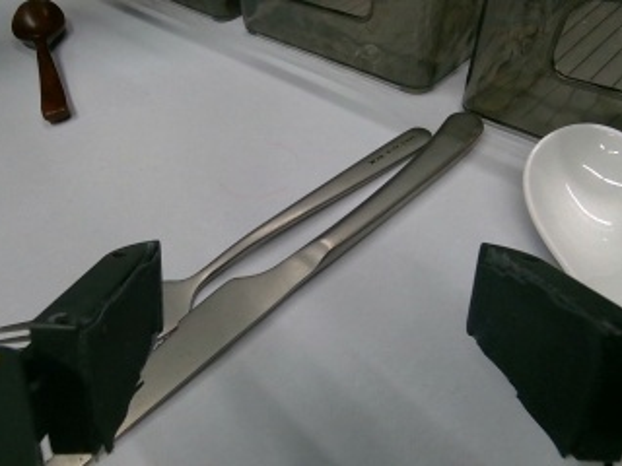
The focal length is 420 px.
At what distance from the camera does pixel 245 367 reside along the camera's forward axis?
0.444ft

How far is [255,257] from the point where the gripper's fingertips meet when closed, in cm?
5.6

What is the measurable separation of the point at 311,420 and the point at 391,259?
0.065 metres

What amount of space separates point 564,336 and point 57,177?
0.223m

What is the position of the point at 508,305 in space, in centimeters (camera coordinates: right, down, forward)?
(3.8, 1.4, 8.5)

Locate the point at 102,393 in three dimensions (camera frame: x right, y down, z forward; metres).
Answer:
(-0.034, 0.026, 0.066)

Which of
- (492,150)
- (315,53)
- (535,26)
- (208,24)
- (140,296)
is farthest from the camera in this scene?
(208,24)

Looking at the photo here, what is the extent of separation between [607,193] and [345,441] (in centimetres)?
12.8

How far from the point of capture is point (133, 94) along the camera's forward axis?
0.835ft

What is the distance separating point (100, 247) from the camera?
0.173 meters

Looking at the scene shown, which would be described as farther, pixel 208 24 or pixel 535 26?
pixel 208 24

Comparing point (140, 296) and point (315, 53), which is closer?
point (140, 296)

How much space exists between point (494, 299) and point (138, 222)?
0.148 metres

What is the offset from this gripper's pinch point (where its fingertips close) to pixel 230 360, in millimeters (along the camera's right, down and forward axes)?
(-25, 35, 24)

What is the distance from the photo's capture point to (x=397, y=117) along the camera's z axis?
0.217 m

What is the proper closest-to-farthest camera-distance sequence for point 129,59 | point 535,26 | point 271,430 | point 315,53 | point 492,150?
point 271,430 < point 535,26 < point 492,150 < point 315,53 < point 129,59

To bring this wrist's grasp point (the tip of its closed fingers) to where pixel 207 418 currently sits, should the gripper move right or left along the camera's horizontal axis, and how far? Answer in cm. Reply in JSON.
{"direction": "left", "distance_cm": 3.0}

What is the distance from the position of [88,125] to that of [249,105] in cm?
9.6

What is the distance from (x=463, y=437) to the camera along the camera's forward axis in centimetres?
11.9

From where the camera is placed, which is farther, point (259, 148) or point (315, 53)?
point (315, 53)

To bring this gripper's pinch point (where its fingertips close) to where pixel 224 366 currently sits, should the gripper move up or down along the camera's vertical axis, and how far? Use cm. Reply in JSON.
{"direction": "down", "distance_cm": 3.7}

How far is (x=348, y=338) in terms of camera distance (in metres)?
0.140

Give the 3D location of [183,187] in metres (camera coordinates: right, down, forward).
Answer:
(-0.060, -0.021, 0.194)

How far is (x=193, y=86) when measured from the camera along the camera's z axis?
0.254m

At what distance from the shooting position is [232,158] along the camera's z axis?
0.205m

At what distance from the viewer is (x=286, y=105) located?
232 millimetres

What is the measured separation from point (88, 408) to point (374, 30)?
0.712 feet
